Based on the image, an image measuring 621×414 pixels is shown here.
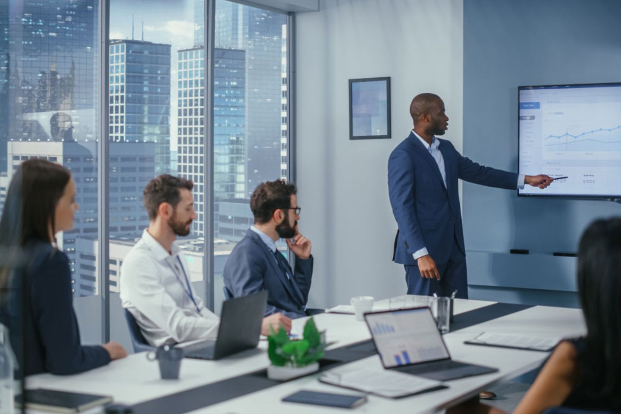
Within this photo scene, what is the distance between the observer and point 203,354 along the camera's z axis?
2604 millimetres

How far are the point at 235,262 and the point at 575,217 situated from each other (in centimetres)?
267

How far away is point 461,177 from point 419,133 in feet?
1.49

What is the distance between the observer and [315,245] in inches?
263

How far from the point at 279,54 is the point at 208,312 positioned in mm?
3641

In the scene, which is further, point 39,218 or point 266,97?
point 266,97

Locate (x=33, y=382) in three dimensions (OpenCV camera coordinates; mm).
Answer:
(-794, 504, 2248)

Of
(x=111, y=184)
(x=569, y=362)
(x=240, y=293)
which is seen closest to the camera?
(x=569, y=362)

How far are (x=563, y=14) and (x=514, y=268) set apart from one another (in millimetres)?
1738

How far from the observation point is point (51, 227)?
2.40m

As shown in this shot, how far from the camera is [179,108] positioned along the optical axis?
5.62 meters

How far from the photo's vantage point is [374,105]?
20.5 ft

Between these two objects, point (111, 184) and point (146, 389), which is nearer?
point (146, 389)

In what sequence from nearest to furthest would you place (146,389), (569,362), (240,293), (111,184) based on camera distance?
(569,362)
(146,389)
(240,293)
(111,184)

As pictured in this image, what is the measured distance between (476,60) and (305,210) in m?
1.98

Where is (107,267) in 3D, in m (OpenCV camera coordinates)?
(-1.33, 0.39, 5.14)

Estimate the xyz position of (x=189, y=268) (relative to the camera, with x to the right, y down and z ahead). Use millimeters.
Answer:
(-896, 454, 5824)

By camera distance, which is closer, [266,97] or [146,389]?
[146,389]

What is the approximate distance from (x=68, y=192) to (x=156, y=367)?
620 millimetres

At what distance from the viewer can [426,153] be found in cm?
496

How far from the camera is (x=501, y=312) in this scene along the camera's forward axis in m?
3.59

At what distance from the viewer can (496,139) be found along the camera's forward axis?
5.48 metres

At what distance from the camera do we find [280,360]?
2.35 m
